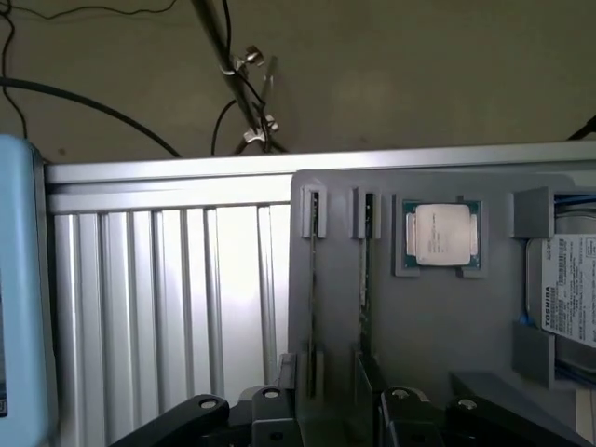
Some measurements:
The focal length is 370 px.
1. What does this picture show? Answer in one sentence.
A view down past black gripper fingers shows a grey holder with computer parts, including a processor chip, two upright thin boards and a drive, on a ridged silver surface.
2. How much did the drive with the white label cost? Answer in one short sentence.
The photo can't tell us what the drive cost.
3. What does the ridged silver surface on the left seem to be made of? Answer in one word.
Metal
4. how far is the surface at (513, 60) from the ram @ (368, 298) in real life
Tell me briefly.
Looks like 49 inches.
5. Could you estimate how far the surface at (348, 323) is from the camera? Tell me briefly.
10 inches or so.
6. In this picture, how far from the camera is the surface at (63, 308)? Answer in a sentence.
It's 11 inches away.
